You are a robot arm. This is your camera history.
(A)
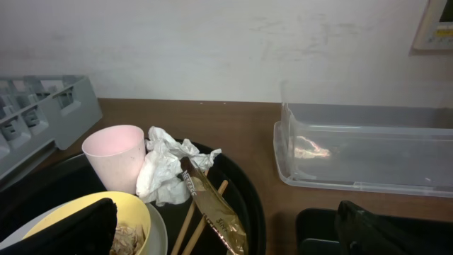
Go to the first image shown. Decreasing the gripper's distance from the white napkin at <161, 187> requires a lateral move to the left.
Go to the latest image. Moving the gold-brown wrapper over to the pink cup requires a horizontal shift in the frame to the left.
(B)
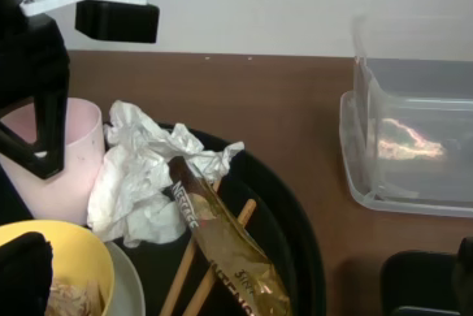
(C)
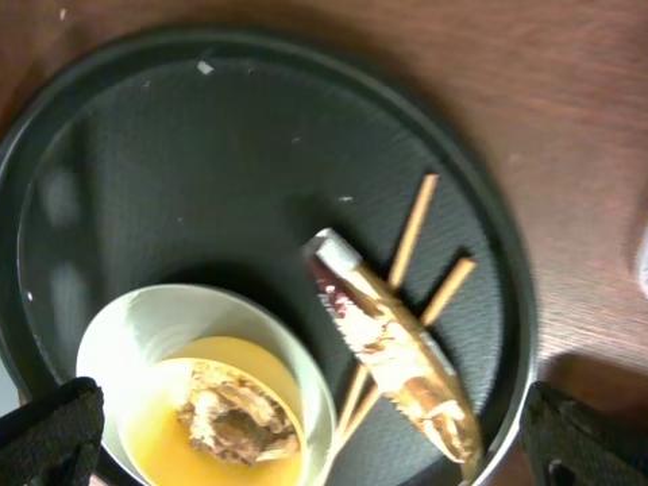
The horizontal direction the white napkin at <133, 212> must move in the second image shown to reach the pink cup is left.
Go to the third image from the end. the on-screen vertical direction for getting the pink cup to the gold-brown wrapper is down
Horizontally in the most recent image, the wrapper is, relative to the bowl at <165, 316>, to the right.
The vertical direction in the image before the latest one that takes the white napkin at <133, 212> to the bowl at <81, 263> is down.
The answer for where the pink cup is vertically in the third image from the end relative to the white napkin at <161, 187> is up.
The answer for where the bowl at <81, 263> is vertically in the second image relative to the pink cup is down.
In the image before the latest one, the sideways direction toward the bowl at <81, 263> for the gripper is left.
